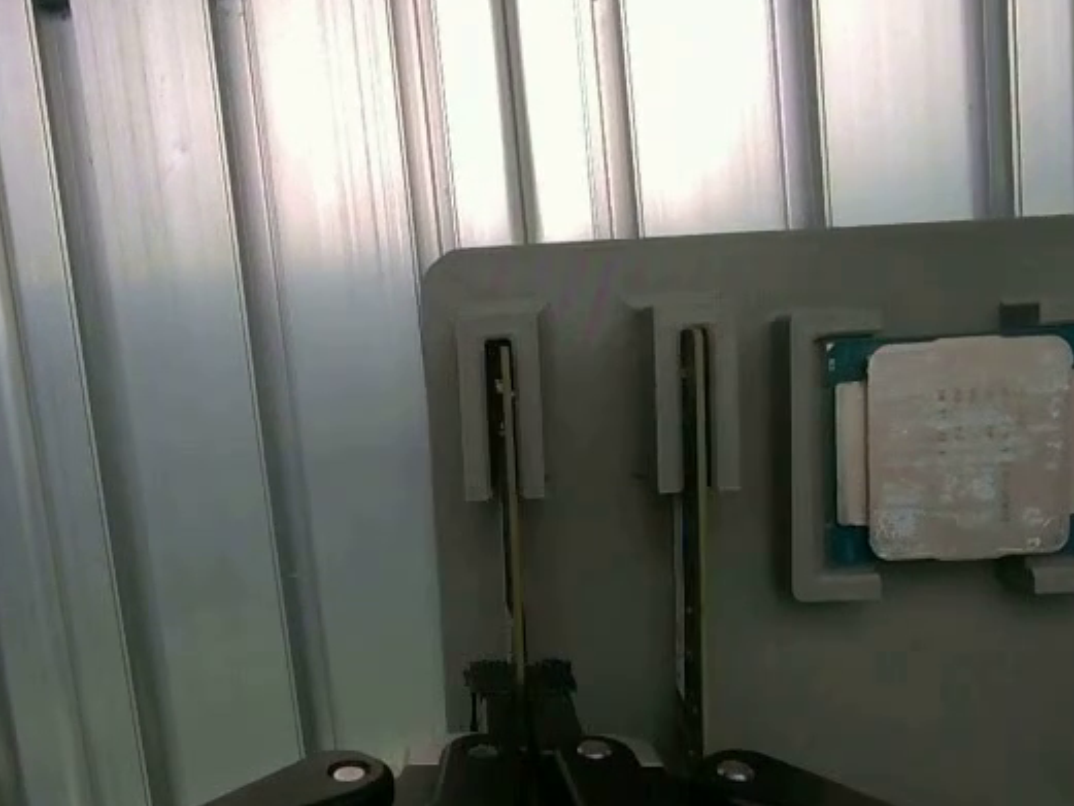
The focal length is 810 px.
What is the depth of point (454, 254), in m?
0.173
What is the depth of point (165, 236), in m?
0.182
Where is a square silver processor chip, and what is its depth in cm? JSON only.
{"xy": [965, 411], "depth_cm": 15.4}
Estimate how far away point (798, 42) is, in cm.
17.0
